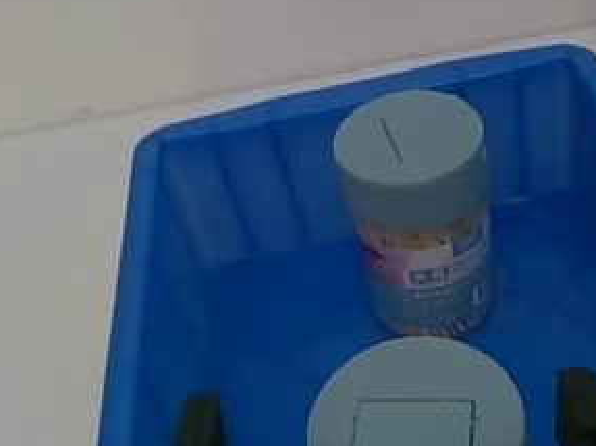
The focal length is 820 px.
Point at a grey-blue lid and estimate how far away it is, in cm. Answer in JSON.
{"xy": [410, 150], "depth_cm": 26.0}
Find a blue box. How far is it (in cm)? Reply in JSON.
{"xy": [244, 305], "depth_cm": 32.8}
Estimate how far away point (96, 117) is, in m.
0.465
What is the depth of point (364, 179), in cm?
25.3
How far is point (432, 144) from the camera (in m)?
0.262
